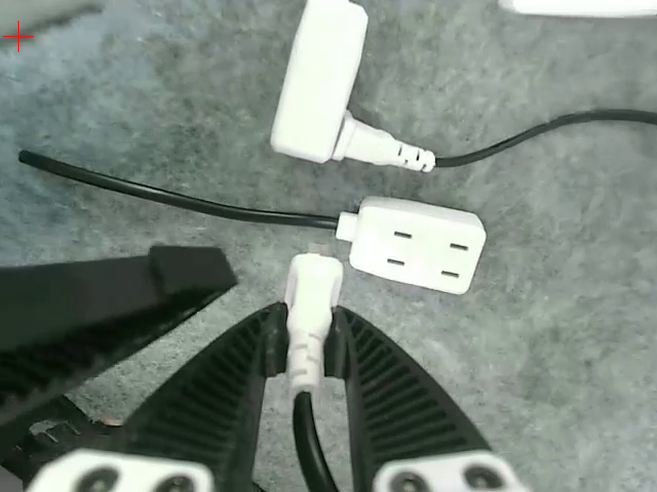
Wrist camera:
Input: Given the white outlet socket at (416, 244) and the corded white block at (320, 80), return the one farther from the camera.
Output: The white outlet socket.
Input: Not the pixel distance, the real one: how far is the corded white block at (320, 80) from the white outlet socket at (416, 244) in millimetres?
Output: 72 millimetres.
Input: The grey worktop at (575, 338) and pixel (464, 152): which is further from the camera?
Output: The grey worktop at (575, 338).
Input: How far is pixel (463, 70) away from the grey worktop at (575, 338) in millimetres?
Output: 137 millimetres.
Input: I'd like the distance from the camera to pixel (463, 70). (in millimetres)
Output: 169 millimetres.
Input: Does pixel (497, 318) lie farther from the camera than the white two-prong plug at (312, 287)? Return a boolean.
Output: True
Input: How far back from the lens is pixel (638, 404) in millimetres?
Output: 238 millimetres.
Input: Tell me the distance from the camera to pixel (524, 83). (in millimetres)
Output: 171 millimetres.
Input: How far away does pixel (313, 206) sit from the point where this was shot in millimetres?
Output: 194 millimetres.
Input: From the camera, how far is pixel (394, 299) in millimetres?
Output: 214 millimetres.
